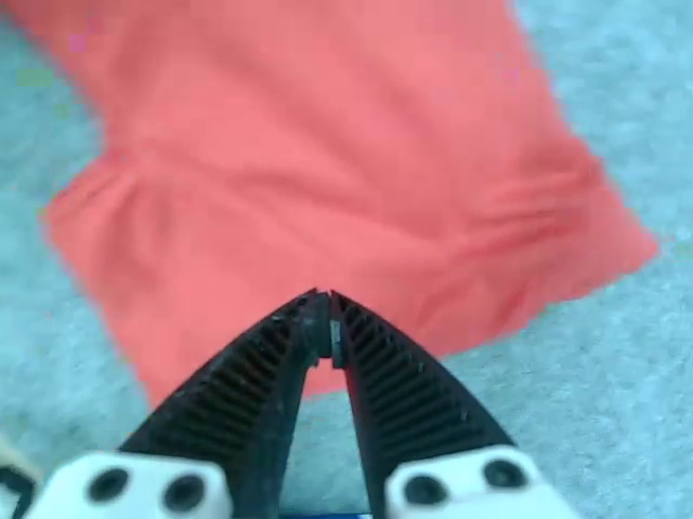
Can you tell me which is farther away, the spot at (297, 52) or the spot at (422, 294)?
Checking the spot at (297, 52) against the spot at (422, 294), the farther from the camera turns out to be the spot at (422, 294).
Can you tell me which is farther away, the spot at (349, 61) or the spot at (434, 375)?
Checking the spot at (349, 61) against the spot at (434, 375), the farther from the camera turns out to be the spot at (349, 61).
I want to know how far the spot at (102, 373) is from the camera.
The image puts the spot at (102, 373) at a depth of 19.7 cm.
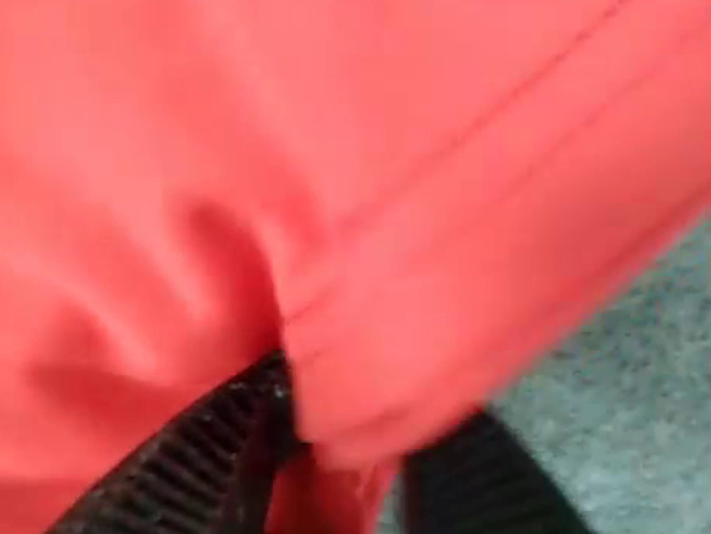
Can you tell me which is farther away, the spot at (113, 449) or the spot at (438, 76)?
Checking the spot at (113, 449) against the spot at (438, 76), the farther from the camera turns out to be the spot at (113, 449).
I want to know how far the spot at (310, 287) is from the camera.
The image puts the spot at (310, 287) at a depth of 11.5 cm.
